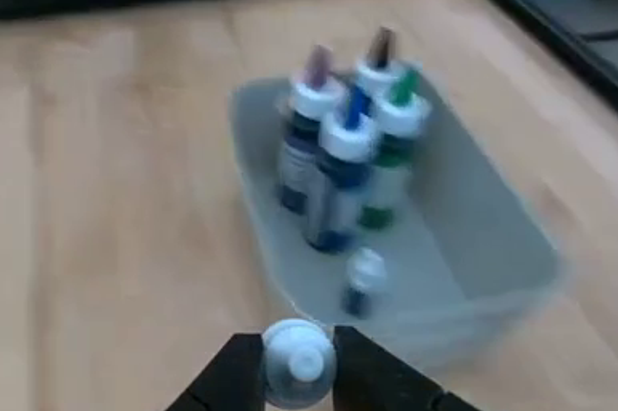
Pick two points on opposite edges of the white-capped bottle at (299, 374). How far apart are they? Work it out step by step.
Real size ≈ 1.8 cm
Edge pixels: (299, 319), (299, 408)
Size in the image = 408 − 319 = 89 px
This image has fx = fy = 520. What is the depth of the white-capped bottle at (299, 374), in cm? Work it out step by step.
Depth = focal length × real size ÷ size in the image = 520 × 1.8 ÷ 89 = 10.5 cm
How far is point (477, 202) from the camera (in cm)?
30.7
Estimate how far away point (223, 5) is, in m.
0.562
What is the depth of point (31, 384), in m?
0.293
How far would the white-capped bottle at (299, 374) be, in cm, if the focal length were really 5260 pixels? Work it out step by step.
Depth = focal length × real size ÷ size in the image = 5260 × 1.8 ÷ 89 = 106.4 cm
